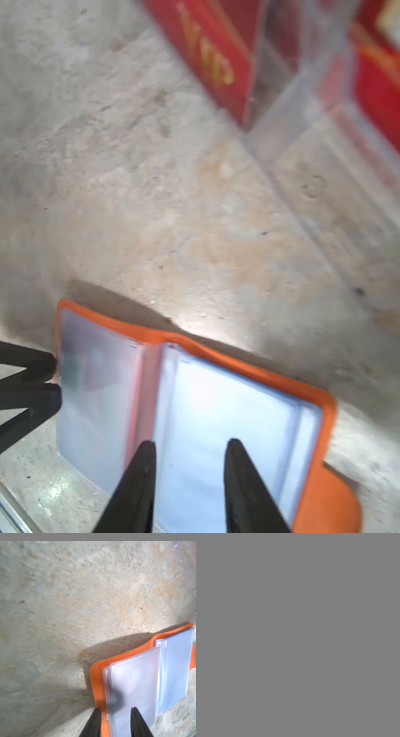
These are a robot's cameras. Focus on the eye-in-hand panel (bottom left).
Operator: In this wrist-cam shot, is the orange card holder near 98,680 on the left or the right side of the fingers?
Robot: Confirmed: left.
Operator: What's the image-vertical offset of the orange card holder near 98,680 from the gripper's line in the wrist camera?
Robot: Looks like 23 mm up.
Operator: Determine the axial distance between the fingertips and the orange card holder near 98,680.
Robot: Around 12 mm forward.
